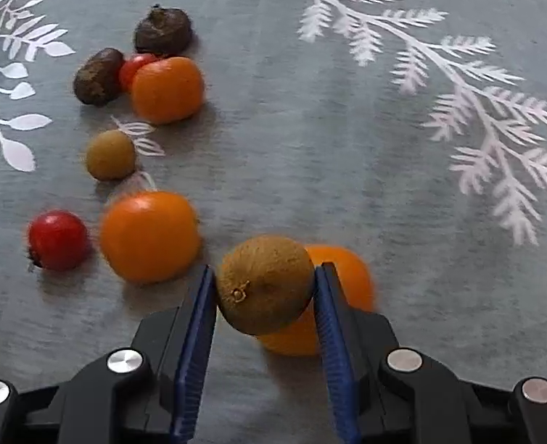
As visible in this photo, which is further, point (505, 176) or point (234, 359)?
point (505, 176)

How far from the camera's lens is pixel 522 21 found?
0.791 feet

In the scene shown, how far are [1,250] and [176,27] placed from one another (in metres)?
0.18

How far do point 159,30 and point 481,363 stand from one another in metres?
0.26

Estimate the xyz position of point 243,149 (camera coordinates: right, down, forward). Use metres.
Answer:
(-0.015, -0.036, 0.219)

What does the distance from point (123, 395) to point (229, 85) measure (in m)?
0.21

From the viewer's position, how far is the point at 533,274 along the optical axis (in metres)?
0.16

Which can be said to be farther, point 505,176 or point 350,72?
point 350,72

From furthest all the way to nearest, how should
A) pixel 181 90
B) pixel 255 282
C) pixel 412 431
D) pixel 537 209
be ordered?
pixel 181 90
pixel 537 209
pixel 255 282
pixel 412 431

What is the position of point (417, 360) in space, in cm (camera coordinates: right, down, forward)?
(2.7, 2.7, 7.8)

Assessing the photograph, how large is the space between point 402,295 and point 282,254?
0.227ft

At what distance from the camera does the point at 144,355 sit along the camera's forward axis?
0.258 feet

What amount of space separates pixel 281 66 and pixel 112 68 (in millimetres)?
103

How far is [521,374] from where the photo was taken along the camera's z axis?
136 mm

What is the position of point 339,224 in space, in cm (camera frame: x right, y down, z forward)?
(2.7, 0.1, 18.6)

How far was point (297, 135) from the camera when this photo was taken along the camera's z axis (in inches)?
8.56

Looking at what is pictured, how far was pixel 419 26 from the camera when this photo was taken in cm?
25.2

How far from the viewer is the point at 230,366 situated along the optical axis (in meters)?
0.16

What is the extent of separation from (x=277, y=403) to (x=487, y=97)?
0.592ft

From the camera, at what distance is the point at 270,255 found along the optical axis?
0.386 ft

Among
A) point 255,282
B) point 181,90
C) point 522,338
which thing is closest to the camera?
point 255,282

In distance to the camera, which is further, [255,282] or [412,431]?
[255,282]

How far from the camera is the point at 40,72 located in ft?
0.99
